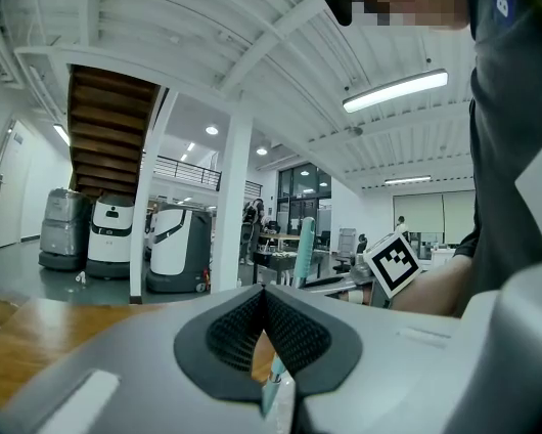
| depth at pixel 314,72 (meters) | 1.1 |
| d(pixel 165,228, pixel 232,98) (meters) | 1.7 |
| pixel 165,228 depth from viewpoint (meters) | 1.5 |
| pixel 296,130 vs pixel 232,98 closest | pixel 232,98 |
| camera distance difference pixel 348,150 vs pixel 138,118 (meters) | 1.4 |
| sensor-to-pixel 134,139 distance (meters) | 1.6 |
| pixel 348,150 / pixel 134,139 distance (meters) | 3.8 |
